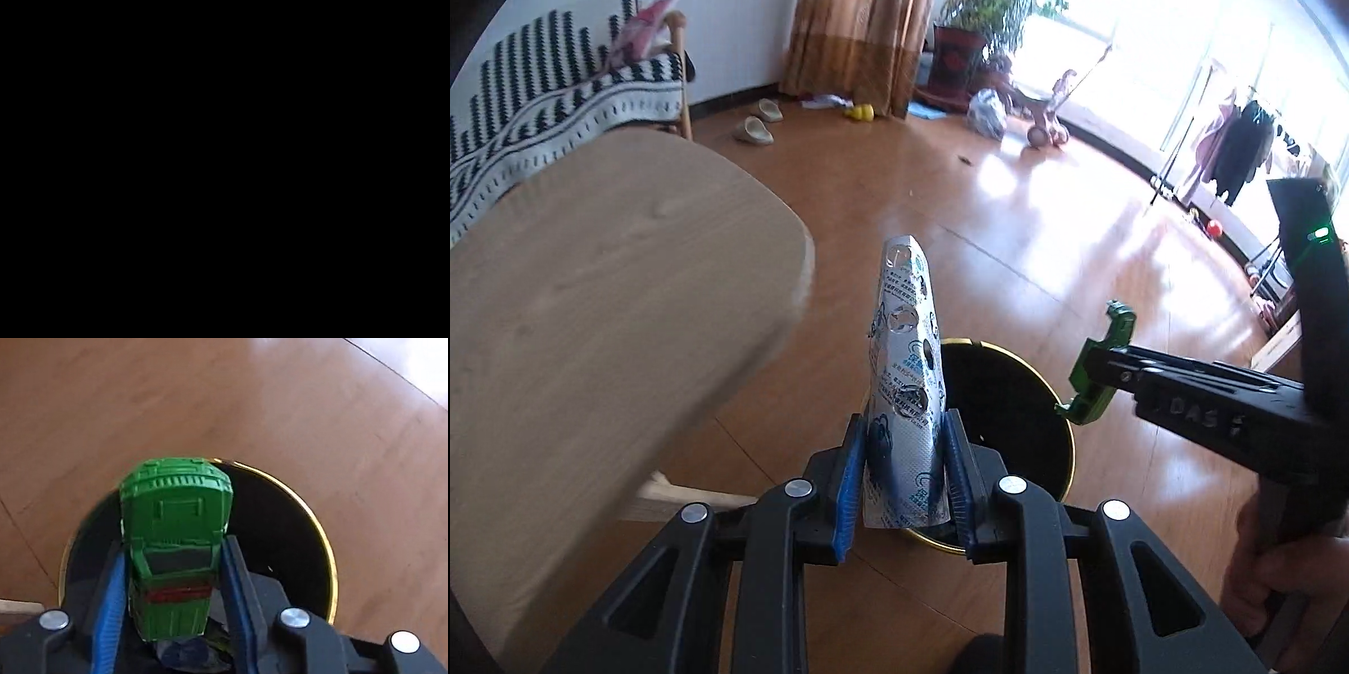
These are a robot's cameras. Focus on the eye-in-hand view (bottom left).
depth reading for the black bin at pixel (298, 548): 352 mm
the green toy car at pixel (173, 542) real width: 31 mm
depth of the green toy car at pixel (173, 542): 116 mm
